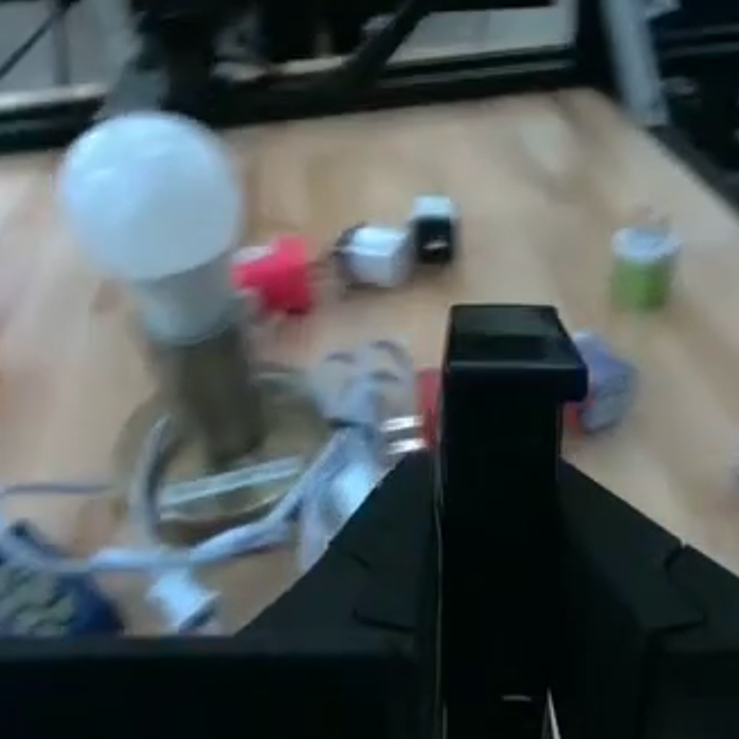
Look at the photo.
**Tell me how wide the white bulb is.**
52 mm.

